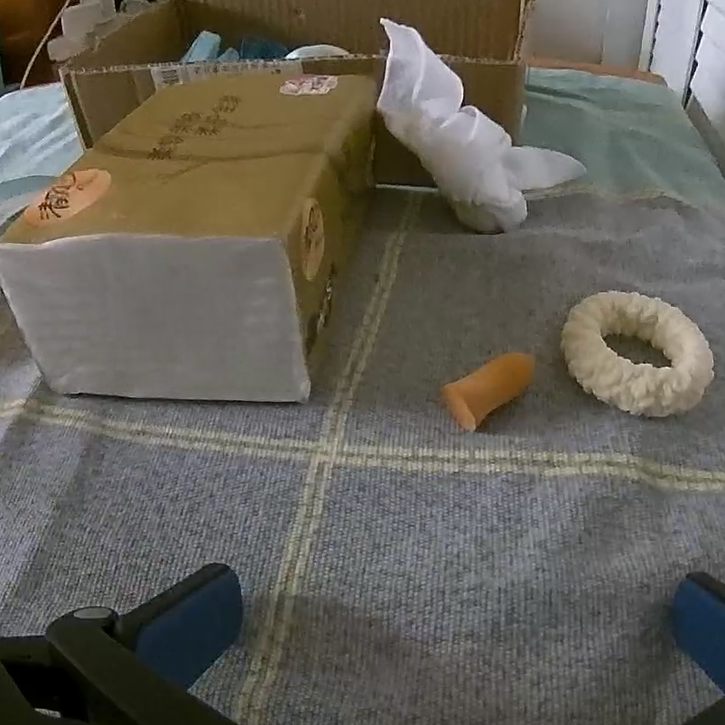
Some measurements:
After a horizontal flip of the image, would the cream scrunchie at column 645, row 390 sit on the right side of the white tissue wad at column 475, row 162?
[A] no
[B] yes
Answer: A
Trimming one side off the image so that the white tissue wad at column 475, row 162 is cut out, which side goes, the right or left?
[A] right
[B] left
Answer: A
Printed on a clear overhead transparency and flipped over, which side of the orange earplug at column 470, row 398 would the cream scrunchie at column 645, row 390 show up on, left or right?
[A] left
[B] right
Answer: A
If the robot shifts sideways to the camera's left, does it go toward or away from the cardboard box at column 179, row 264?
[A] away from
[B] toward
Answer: B
